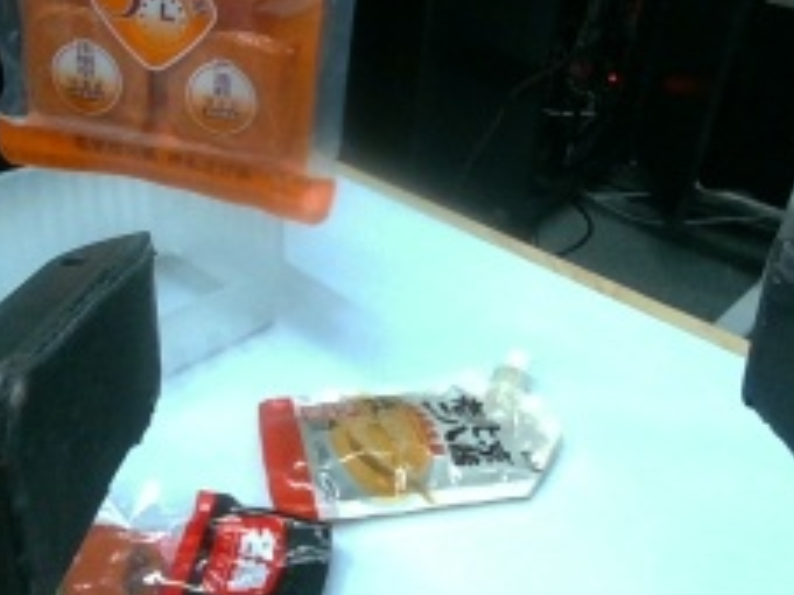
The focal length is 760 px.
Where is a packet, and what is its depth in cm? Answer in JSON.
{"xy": [390, 453], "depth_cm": 38.8}
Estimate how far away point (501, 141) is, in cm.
176.8
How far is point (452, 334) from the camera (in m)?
0.514
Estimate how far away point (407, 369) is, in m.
0.476
